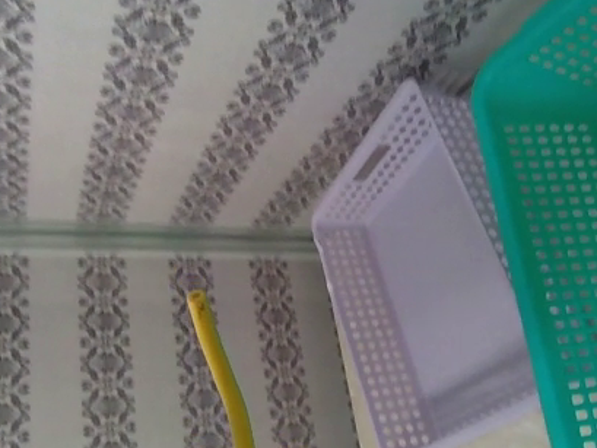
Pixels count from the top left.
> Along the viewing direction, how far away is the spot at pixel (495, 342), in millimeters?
Depth: 585 millimeters.
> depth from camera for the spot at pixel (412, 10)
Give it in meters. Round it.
It's about 0.55 meters away.
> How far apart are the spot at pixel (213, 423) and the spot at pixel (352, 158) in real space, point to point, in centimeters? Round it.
I get 42 centimeters.
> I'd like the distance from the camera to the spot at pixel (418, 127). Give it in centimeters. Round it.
65 centimeters.
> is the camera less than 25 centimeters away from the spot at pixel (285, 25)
nope
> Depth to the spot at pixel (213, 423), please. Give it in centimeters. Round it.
Roughly 79 centimeters from the viewpoint.
